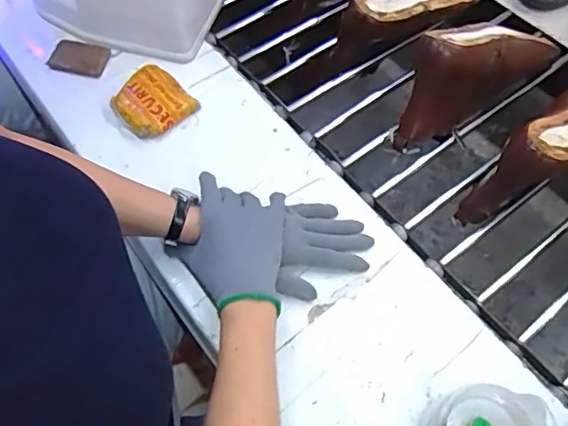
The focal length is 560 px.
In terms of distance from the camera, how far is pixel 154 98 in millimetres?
683

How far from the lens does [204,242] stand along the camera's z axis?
54.3 centimetres

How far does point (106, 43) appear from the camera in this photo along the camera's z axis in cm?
74.8

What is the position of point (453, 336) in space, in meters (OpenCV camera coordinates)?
(0.170, 0.124, 0.558)

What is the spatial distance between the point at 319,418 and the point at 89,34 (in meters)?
0.570

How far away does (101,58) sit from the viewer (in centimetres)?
73.8

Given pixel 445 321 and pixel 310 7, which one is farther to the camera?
pixel 310 7

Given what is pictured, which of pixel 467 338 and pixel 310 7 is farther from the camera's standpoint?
pixel 310 7

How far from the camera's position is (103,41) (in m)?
0.748

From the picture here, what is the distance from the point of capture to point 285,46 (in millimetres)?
899

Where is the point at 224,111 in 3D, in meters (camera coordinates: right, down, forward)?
(-0.076, -0.130, 0.714)

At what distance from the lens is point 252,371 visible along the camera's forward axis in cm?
44.5

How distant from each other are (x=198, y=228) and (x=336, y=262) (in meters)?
0.148

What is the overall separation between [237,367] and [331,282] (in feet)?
0.550

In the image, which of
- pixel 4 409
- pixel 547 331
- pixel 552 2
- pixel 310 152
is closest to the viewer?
pixel 4 409

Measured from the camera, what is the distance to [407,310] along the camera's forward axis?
568 millimetres

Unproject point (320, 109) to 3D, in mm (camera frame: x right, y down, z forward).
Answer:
(65, -185, 992)

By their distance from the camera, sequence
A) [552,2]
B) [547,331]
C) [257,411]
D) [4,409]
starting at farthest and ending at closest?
[552,2], [547,331], [257,411], [4,409]

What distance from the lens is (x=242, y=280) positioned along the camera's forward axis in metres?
0.509

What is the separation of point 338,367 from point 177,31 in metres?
0.440

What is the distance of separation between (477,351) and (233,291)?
252 millimetres

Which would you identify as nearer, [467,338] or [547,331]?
[467,338]

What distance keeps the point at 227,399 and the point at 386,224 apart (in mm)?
290
